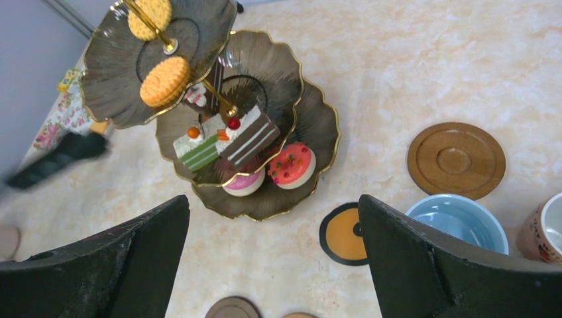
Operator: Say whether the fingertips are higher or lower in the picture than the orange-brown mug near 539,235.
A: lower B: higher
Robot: B: higher
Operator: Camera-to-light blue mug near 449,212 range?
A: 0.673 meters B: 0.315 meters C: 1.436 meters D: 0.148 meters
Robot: B: 0.315 meters
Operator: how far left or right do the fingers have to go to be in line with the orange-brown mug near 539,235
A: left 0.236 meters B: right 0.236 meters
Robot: B: right 0.236 meters
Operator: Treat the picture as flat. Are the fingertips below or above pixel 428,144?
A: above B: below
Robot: B: below
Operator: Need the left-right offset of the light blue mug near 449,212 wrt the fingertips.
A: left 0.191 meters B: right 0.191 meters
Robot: B: right 0.191 meters
